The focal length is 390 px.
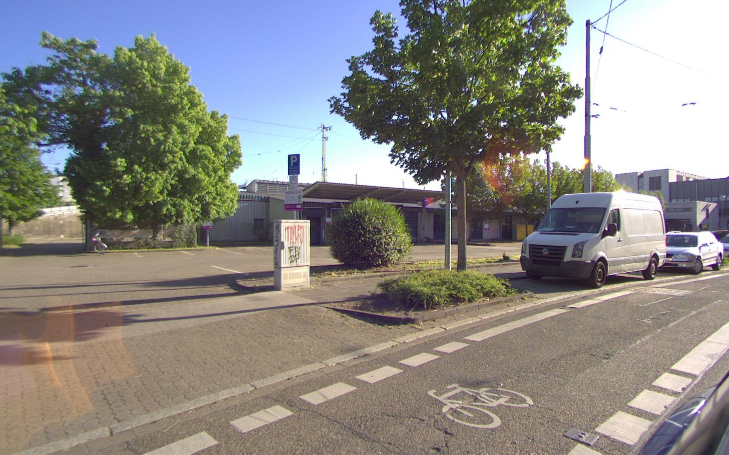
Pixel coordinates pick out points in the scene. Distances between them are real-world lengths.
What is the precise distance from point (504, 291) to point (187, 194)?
2379 centimetres

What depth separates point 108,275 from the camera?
37.5 feet

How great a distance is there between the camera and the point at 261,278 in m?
9.83

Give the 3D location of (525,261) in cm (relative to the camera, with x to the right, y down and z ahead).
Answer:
(456, 92, 1118)

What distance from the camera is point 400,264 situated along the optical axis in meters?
12.5

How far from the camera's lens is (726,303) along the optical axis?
784cm

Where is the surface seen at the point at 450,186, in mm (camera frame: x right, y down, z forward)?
(8867, -4064, 40814)

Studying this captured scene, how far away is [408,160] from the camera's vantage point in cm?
861

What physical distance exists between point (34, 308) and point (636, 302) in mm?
11235

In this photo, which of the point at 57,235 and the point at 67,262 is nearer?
the point at 67,262

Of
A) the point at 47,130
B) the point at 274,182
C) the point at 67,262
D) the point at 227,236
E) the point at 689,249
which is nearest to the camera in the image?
the point at 689,249

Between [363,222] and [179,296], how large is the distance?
5.38 m

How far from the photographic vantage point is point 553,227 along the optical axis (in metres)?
11.5

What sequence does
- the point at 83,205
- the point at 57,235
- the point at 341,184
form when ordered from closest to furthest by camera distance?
the point at 83,205 < the point at 341,184 < the point at 57,235

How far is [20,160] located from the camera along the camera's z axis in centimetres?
3828

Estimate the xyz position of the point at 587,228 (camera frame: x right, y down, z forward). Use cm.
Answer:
(598, 2, 1061)

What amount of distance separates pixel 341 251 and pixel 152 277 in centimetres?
531

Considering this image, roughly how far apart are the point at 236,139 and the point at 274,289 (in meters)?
29.9

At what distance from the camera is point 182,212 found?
24625mm

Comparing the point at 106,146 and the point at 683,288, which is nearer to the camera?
the point at 683,288

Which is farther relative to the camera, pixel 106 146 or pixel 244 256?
pixel 106 146

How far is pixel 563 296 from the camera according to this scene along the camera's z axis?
8773 mm

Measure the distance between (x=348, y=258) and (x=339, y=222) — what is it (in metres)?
1.14
